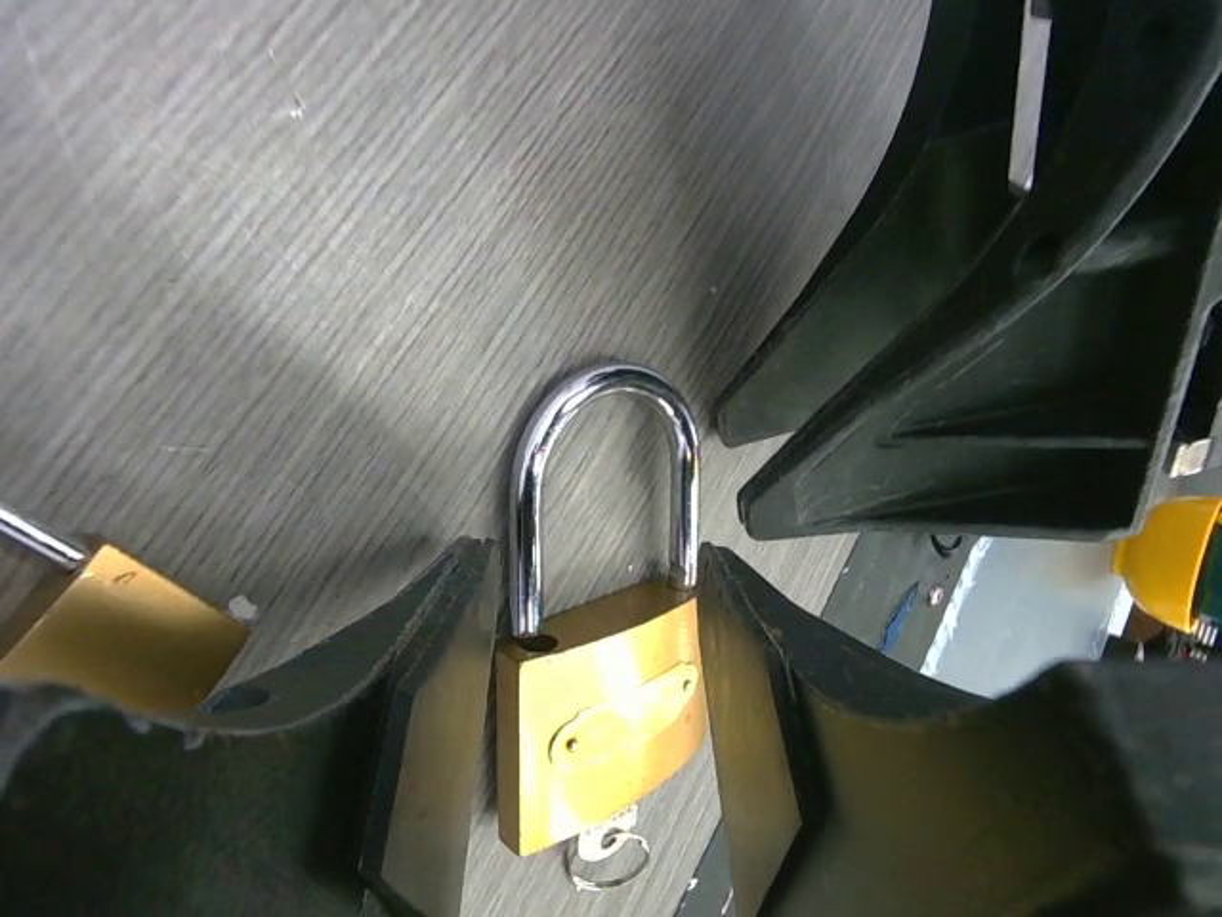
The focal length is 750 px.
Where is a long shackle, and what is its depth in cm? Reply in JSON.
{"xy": [600, 381], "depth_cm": 16.7}
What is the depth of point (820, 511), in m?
0.166
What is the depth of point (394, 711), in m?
0.074
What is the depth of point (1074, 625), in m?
0.574
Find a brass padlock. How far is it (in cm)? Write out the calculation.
Location: (600, 688)
Edges: (601, 365), (601, 822)
Size in the image = 822 - 365 = 457 px
Actual size: about 11.0 cm
Distance from the camera = focal length * actual size / size in the image = 750 * 11.0 / 457 = 18.1 cm
